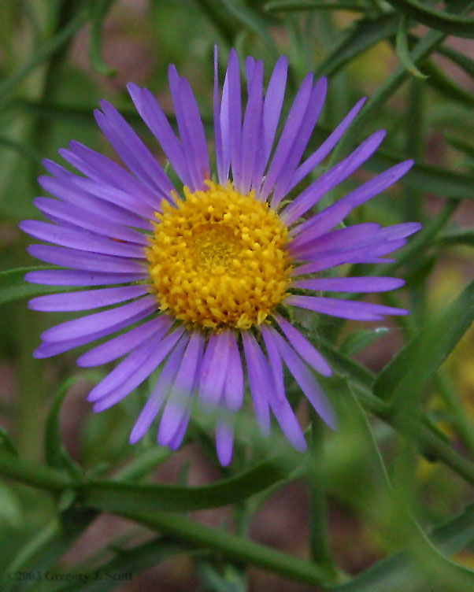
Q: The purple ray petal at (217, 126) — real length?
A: 0.014m.
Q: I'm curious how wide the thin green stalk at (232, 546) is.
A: 0.002m.
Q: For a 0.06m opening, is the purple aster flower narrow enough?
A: Yes.
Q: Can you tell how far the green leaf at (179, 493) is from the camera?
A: 0.116m.
